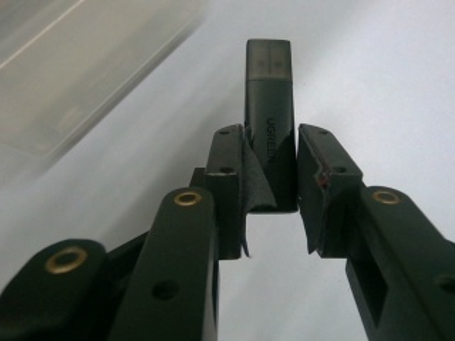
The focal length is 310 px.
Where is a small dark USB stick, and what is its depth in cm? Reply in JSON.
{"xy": [270, 110], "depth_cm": 9.9}
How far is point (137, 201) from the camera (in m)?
0.160
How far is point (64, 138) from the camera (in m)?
0.164
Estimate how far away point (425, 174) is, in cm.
17.8
